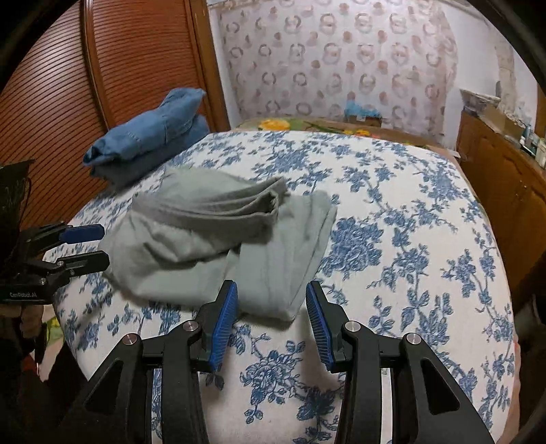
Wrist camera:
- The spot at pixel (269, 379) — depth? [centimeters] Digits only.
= 10.6
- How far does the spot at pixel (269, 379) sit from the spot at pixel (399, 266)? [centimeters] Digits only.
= 12.4
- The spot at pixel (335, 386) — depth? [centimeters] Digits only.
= 9.8
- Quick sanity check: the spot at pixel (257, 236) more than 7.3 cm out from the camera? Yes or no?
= Yes
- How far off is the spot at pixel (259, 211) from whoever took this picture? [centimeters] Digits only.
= 16.7
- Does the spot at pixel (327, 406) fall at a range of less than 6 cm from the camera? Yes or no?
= No
